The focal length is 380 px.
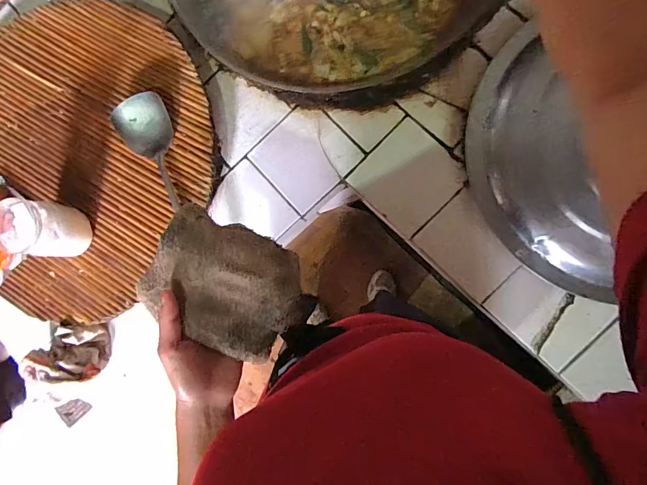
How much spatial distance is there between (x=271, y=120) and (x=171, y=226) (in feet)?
1.172

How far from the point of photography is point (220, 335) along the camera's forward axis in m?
0.382

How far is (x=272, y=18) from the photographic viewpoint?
712 mm

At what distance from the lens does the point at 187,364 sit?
0.366m

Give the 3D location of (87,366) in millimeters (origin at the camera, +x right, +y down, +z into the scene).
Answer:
(-410, 216, 633)

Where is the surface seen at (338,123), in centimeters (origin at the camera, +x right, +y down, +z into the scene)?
(2.4, -20.4, 66.2)

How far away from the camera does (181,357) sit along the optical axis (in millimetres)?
361

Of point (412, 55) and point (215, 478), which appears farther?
point (412, 55)

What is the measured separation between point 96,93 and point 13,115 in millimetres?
174

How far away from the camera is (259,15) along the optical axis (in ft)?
2.330

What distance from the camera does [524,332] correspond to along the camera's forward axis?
2.068 ft

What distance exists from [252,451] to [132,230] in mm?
486

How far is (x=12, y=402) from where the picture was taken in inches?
56.77

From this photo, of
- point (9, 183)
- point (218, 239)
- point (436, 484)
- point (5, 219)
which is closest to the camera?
point (436, 484)

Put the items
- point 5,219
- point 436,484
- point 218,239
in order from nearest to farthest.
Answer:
point 436,484 → point 218,239 → point 5,219

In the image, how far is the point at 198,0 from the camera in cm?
67.4

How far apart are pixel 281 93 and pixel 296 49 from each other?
10.9 cm

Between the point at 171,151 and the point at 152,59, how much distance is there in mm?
172

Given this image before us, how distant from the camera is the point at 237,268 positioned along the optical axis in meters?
0.387

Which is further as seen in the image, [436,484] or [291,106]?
[291,106]

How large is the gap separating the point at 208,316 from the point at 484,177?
19.03 inches

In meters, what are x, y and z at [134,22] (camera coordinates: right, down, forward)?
(-0.333, -0.386, 0.646)

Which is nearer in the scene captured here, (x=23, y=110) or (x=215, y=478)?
(x=215, y=478)
